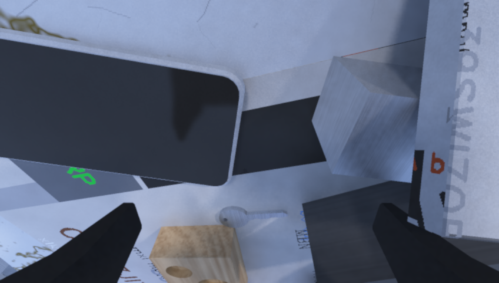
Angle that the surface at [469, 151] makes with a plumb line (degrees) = 53 deg
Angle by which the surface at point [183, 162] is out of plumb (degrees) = 90 deg
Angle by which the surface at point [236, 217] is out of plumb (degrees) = 90 deg
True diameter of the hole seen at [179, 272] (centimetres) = 2 centimetres
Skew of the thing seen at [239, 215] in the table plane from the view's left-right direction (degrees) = 18 deg
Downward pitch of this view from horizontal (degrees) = 54 deg
